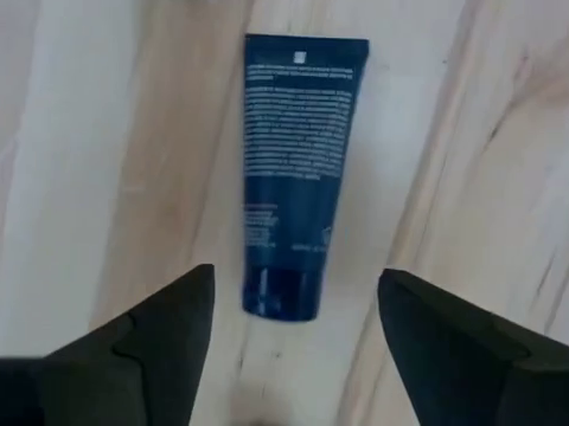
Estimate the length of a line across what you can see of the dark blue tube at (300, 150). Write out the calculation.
Real span ~ 10.2 cm
Endpoints: (293, 321), (306, 36)
Span in pixels = sqrt((306 - 293)**2 + (321 - 36)**2) = 285 px
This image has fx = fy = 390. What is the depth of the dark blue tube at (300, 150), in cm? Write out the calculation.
Distance = focal length * real span / span in pixels = 390 * 10.2 / 285 = 14.0 cm
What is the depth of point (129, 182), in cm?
15.4
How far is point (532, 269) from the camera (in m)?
0.153
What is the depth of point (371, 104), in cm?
14.7
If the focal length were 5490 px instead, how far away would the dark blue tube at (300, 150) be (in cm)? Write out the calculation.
Distance = focal length * real span / span in pixels = 5490 * 10.2 / 285 = 196.5 cm
